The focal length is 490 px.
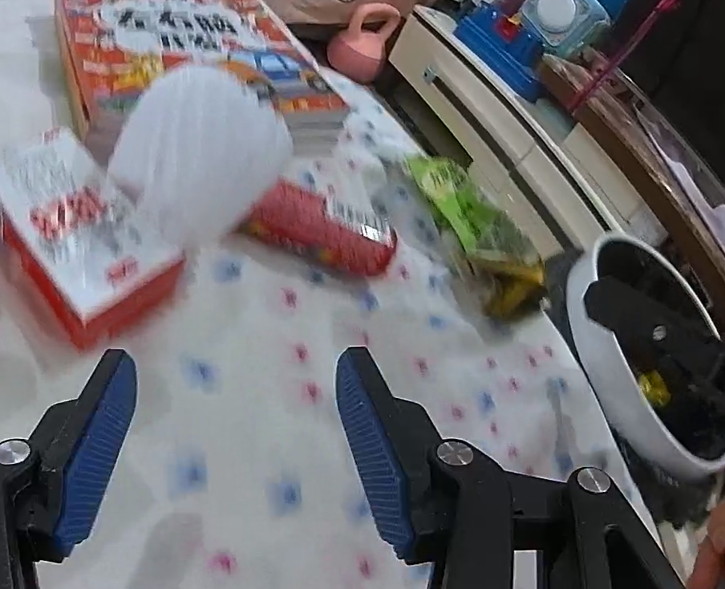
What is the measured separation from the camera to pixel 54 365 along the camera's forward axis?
0.149 metres

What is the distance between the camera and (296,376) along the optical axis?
0.648ft

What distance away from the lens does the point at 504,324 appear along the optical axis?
0.895 ft

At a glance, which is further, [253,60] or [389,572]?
[253,60]

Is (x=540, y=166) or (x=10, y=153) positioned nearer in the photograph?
(x=10, y=153)

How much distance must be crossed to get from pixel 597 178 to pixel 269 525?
102.7cm

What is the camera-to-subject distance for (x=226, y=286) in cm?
20.5

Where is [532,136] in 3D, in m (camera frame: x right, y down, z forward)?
(0.401, -0.336, 1.040)

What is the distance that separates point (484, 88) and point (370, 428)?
118.8 cm

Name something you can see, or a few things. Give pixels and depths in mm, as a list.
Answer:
- red-and-white box [79,245]: 152 mm
- thick picture book [176,44]: 249 mm

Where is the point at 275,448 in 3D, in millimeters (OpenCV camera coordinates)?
(-30, 58, 176)

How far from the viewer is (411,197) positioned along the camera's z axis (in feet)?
1.000

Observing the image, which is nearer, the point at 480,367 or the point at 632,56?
the point at 480,367

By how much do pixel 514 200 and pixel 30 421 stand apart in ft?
3.606

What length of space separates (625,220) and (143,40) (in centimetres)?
99.0

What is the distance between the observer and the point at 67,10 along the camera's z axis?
0.726 ft

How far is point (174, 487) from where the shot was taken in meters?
0.149

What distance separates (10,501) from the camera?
5.7 cm
